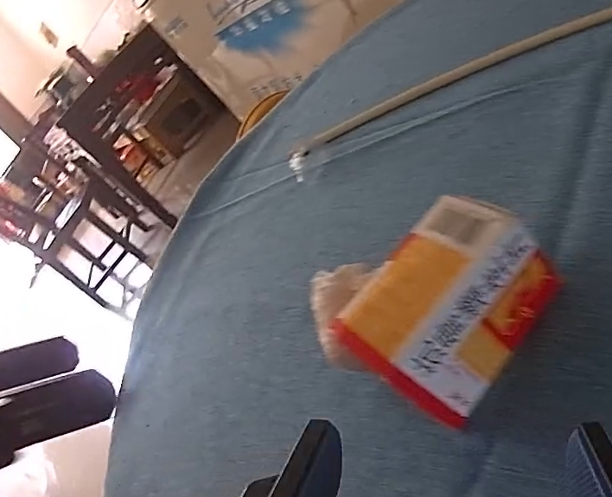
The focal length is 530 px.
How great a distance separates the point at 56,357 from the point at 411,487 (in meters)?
0.164

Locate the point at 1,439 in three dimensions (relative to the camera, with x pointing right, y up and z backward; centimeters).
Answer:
(-9.1, -5.0, -12.7)

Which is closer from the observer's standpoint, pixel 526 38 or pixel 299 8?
pixel 526 38

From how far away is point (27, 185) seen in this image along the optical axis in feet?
12.983

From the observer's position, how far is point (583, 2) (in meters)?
0.343

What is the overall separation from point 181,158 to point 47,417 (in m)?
3.392

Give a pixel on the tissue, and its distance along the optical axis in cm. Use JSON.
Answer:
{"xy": [331, 299], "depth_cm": 24.1}

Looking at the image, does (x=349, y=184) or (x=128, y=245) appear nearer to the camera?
(x=349, y=184)

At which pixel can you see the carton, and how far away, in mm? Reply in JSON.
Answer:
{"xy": [448, 308], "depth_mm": 184}

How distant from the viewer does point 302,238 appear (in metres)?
0.381

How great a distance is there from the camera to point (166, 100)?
3.375 m

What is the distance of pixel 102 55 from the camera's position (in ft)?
8.301

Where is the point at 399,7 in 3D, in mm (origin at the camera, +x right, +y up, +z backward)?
(100, 298, -601)

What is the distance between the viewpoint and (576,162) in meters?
0.245

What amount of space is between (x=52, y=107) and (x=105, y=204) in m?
2.594

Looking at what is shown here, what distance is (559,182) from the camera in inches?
9.59

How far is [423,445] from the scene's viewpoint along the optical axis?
0.205 metres

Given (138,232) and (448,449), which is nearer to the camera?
(448,449)

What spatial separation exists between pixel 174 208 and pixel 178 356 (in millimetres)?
2477
